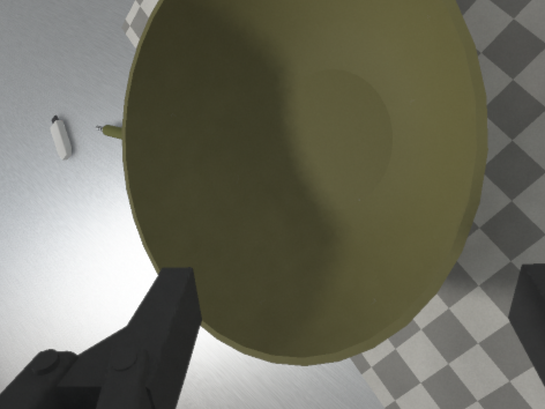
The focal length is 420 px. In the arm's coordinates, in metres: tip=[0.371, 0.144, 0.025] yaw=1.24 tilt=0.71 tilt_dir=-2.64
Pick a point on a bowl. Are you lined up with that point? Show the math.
Bowl: pixel (306, 133)
Spot straight below the gripper: (423, 251)
Gap right in the picture ≈ -0.070 m
Gap up in the picture ≈ 0.048 m
Picture right, in the arm's axes = (cos(yaw), sin(yaw)) = (cos(1.24), sin(1.24)) = (0.325, 0.946)
Picture up, in the arm's axes = (-sin(yaw), cos(yaw)) = (-0.946, 0.325)
Move = gap right × picture right + gap up × picture up = -0.070 × (0.325, 0.946) + 0.048 × (-0.946, 0.325) = (-0.068, -0.051) m
Target = tip + move = (0.371, 0.144) + (-0.068, -0.051) = (0.303, 0.093) m
Length of the move = √((-0.068)² + (-0.051)²) = 0.085 m
Lined up (within 0.02 m)? 0.085 ≥ 0.02, so no
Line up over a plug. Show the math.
Plug: pixel (111, 131)
Spot straight below the gripper: (423, 251)
Gap right in the picture ≈ -0.239 m
Gap up in the picture ≈ 0.055 m
Picture right, in the arm's axes = (cos(yaw), sin(yaw)) = (cos(1.24), sin(1.24)) = (0.325, 0.946)
Picture up, in the arm's axes = (-sin(yaw), cos(yaw)) = (-0.946, 0.325)
Move = gap right × picture right + gap up × picture up = -0.239 × (0.325, 0.946) + 0.055 × (-0.946, 0.325) = (-0.130, -0.208) m
Target = tip + move = (0.371, 0.144) + (-0.130, -0.208) = (0.241, -0.064) m
Length of the move = √((-0.130)² + (-0.208)²) = 0.245 m
Lined up to begin with (within 0.02 m)? 0.245 ≥ 0.02, so no
